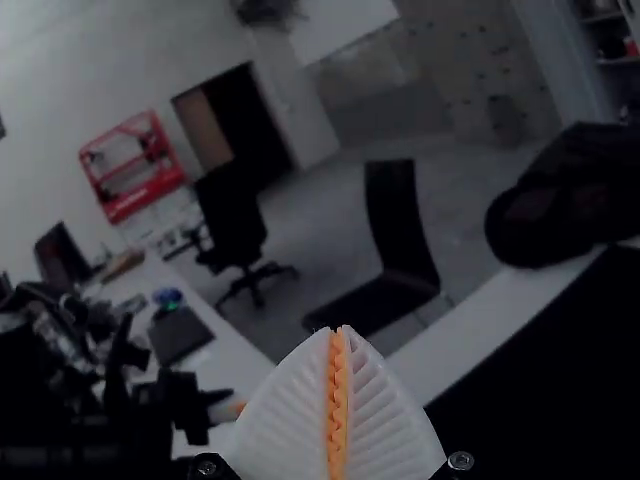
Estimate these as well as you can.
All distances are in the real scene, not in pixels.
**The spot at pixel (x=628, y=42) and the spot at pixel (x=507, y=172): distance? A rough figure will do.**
1.4 meters

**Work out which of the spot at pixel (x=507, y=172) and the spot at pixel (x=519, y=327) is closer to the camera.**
the spot at pixel (x=519, y=327)

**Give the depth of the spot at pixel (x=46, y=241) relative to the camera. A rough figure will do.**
2.3 meters

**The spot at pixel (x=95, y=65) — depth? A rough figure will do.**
4.6 meters

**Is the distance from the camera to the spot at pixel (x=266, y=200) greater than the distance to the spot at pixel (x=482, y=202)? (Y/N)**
Y

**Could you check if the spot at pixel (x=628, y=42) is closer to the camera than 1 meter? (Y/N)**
N

